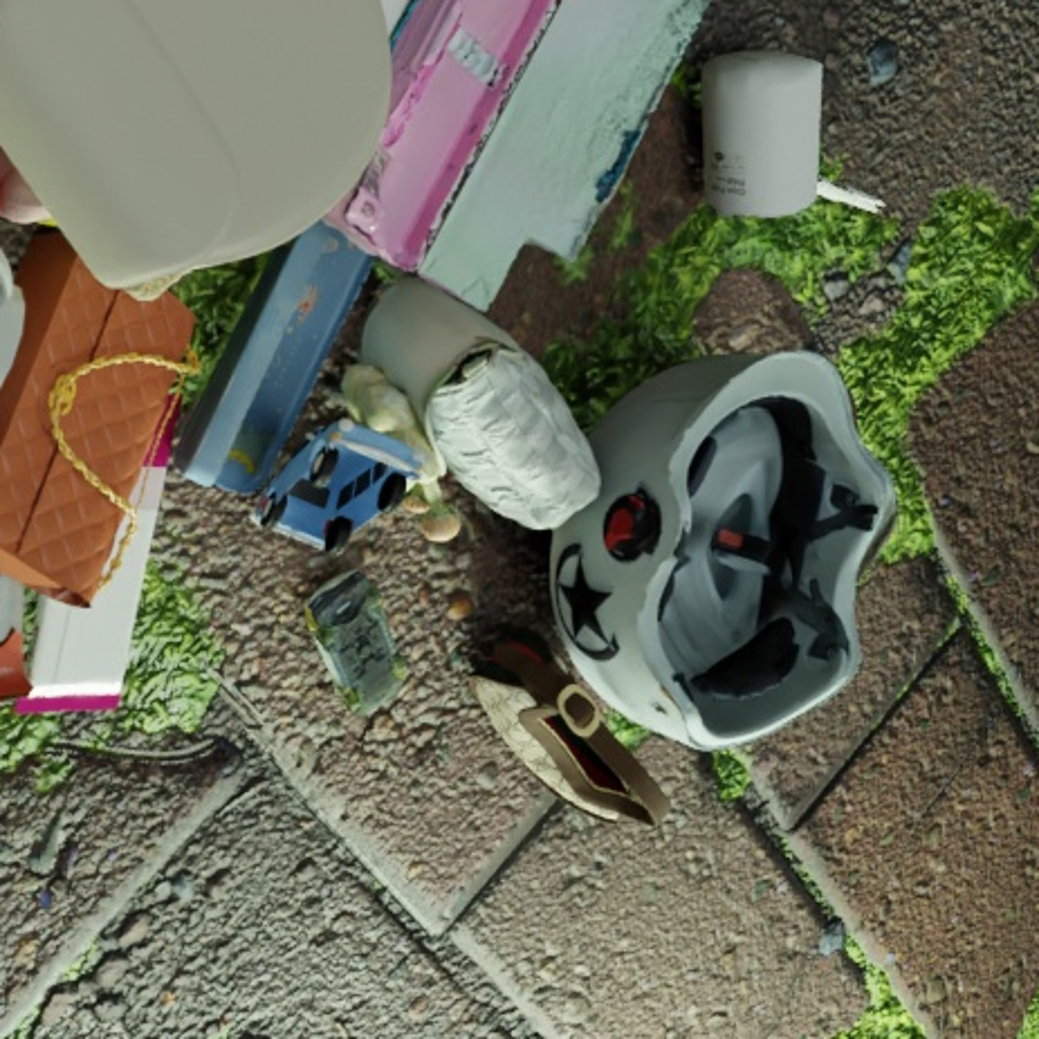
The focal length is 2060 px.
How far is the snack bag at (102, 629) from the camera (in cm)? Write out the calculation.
Opposite edges: (170, 416), (112, 709)
Physical size: about 17.1 cm
Size in the image = sqrt((170 - 112)^2 + (709 - 416)^2) = 299 px
Distance from the camera = focal length * physical size / size in the image = 2060 * 17.1 / 299 = 117.8 cm
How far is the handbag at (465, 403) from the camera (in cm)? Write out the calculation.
Opposite edges: (389, 282), (572, 515)
Physical size: about 18.1 cm
Size in the image = sqrt((572 - 389)^2 + (515 - 282)^2) = 296 px
Distance from the camera = focal length * physical size / size in the image = 2060 * 18.1 / 296 = 126.0 cm
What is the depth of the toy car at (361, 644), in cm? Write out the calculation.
Opposite edges: (331, 580), (382, 709)
Physical size: about 8.8 cm
Size in the image = sqrt((382 - 331)^2 + (709 - 580)^2) = 139 px
Distance from the camera = focal length * physical size / size in the image = 2060 * 8.8 / 139 = 130.4 cm
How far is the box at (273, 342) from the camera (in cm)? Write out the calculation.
Opposite edges: (328, 224), (200, 486)
Physical size: about 16.9 cm
Size in the image = sqrt((328 - 200)^2 + (486 - 224)^2) = 292 px
Distance from the camera = focal length * physical size / size in the image = 2060 * 16.9 / 292 = 119.2 cm
